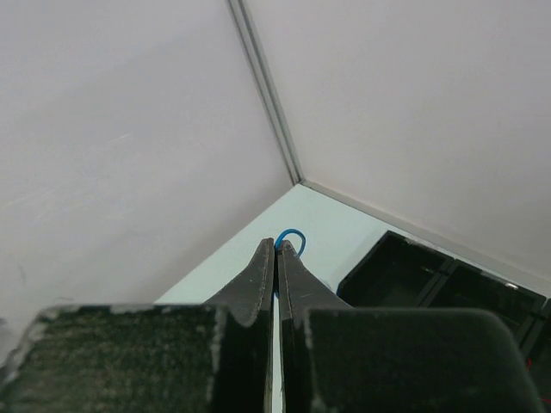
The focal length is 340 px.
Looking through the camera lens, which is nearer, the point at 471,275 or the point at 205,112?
the point at 471,275

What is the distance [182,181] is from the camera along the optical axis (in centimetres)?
73.6

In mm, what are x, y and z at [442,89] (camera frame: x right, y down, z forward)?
(229, -169, 470)

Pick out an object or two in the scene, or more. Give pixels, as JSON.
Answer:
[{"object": "blue cable", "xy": [292, 234]}]

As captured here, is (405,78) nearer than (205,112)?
Yes

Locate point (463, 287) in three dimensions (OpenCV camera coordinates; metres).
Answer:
(0.294, 0.126, 0.533)

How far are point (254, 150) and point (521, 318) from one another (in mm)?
617

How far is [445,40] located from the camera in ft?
1.391

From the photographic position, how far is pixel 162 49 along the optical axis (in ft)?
2.001

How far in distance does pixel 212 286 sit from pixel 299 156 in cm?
39.9

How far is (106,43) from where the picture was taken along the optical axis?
0.553m

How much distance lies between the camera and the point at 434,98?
1.600 feet

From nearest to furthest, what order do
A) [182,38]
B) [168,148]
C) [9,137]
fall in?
[9,137] → [182,38] → [168,148]

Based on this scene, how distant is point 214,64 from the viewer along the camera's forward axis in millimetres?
684

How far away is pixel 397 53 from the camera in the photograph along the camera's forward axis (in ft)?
1.594

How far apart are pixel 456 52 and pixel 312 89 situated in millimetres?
298

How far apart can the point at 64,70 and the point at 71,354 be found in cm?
63.9

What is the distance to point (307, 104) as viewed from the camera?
71.8cm
